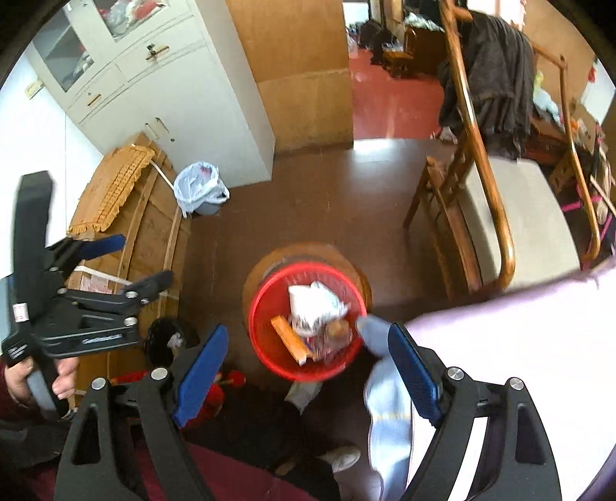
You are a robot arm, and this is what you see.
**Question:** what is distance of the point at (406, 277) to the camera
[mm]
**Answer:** 975 millimetres from the camera.

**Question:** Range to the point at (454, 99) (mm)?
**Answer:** It's 471 millimetres away.

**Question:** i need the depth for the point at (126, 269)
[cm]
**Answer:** 71.7 centimetres or so.

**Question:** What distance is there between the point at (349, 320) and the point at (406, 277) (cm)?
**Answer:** approx 61.6 centimetres

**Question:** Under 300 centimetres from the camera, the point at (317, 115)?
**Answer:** yes

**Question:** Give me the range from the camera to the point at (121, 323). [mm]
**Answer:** Depth: 112 millimetres.

